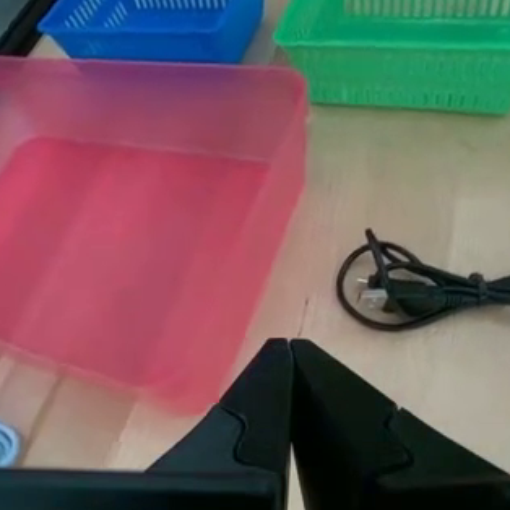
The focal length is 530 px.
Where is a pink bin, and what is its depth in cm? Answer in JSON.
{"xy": [62, 224], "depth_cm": 35.6}
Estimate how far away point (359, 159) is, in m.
0.324
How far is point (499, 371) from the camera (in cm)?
23.8
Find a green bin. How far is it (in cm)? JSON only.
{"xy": [411, 56], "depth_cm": 29.0}
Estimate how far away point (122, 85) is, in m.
0.355
